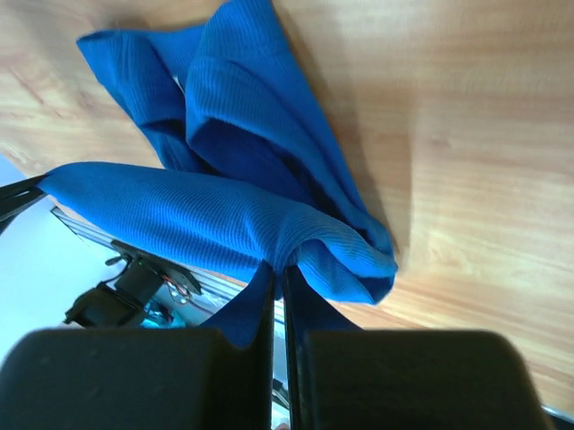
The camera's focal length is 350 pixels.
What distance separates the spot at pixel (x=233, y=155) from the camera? 18.4cm
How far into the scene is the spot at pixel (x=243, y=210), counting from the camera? 14.7cm
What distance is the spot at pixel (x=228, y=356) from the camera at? 3.8cm
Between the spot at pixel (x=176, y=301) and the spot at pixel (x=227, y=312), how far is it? 68.4cm
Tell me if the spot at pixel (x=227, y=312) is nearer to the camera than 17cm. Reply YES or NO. YES
